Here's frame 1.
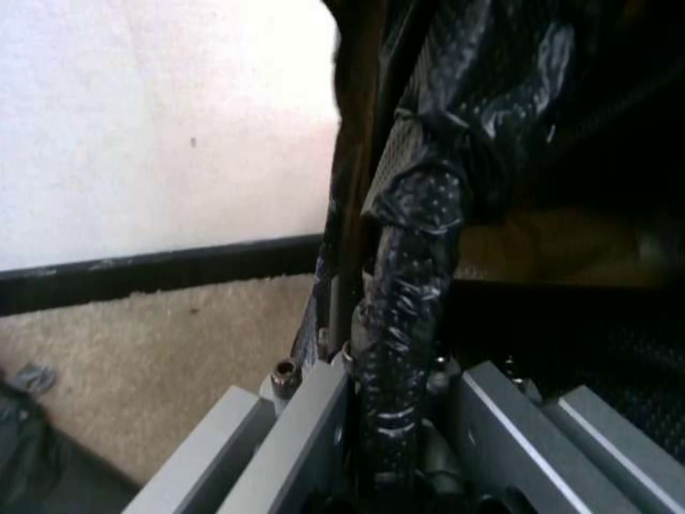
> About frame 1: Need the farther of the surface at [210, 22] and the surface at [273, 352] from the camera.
Looks like the surface at [273, 352].
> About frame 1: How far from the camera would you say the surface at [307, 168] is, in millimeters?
410 mm from the camera.
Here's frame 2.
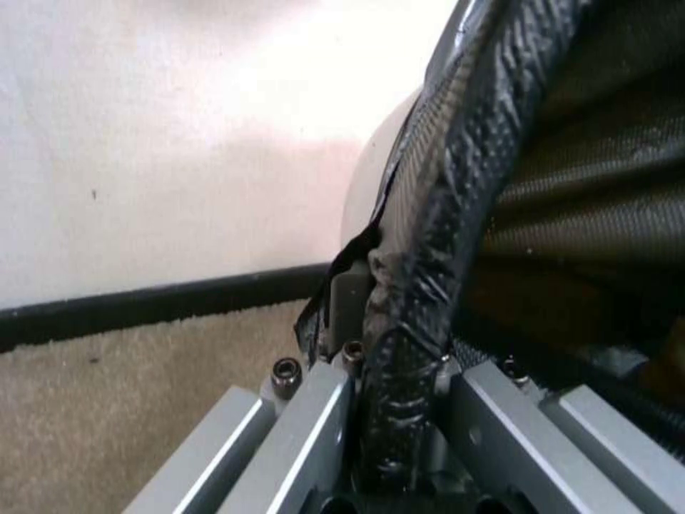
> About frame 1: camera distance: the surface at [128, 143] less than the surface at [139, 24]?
No
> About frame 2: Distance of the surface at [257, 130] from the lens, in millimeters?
Around 378 mm.
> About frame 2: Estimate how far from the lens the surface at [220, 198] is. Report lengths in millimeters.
Looks like 413 mm.
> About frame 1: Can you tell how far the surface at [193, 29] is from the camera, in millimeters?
It's 293 mm away.
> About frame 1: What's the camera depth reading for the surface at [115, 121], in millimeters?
Roughly 322 mm from the viewpoint.
